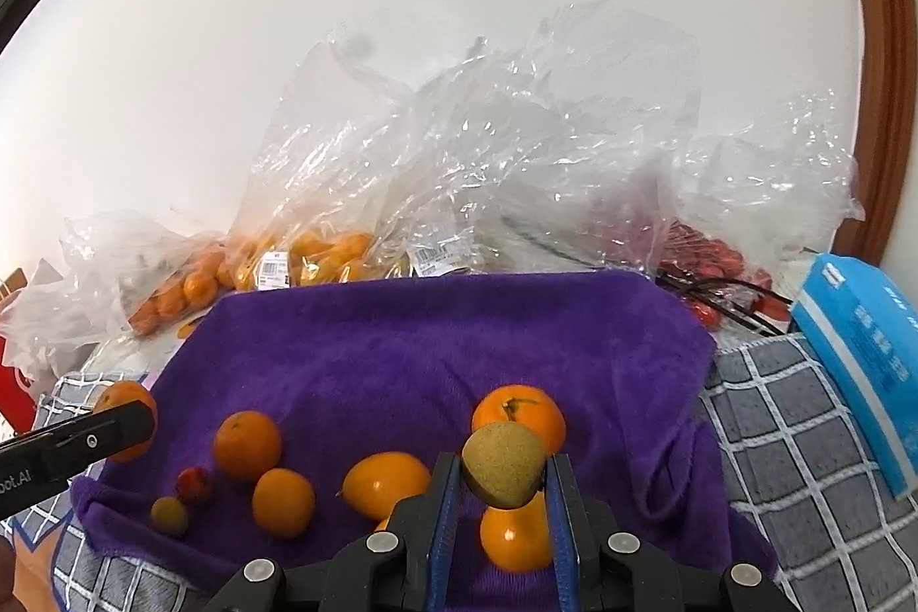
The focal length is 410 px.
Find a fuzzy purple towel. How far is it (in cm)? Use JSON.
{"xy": [361, 369], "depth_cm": 24.9}
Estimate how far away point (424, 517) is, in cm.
8.7
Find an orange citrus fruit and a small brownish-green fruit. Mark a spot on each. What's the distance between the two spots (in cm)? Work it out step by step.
Orange citrus fruit: pixel (387, 477), depth ≈ 15.9 cm
Small brownish-green fruit: pixel (504, 459), depth ≈ 11.3 cm
Difference in the image plane ≈ 5.2 cm
Depth difference = 15.9 − 11.3 = 4.6 cm
Total distance = √(difference in the image plane² + depth difference²) = √(5.2² + 4.6²) = 6.9 cm
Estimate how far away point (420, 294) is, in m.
0.265
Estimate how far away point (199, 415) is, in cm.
22.2
